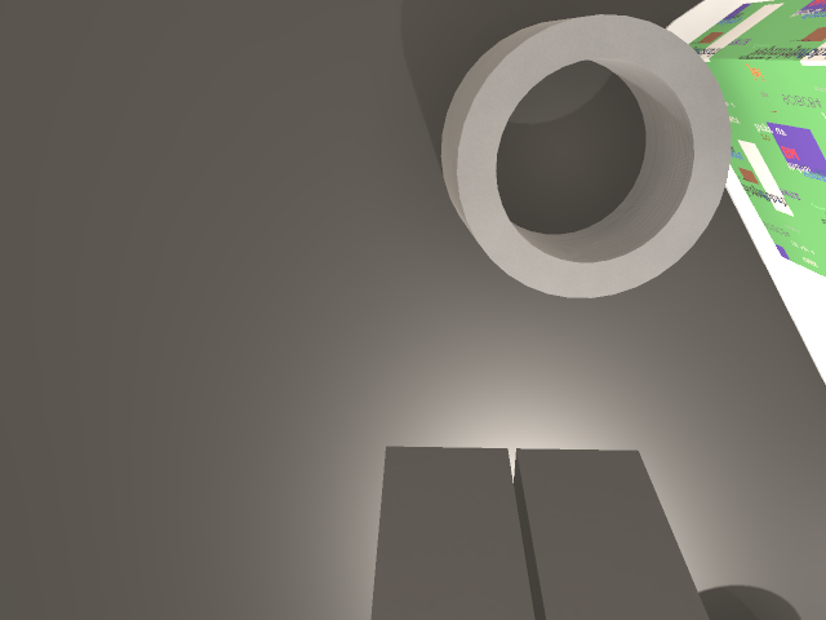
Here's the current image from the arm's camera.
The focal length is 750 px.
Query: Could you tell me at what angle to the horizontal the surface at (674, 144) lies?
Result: 90 degrees
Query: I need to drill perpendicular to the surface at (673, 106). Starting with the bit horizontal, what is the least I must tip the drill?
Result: 0 degrees
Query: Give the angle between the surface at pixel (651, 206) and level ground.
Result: 90 degrees
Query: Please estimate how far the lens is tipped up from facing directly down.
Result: 20 degrees
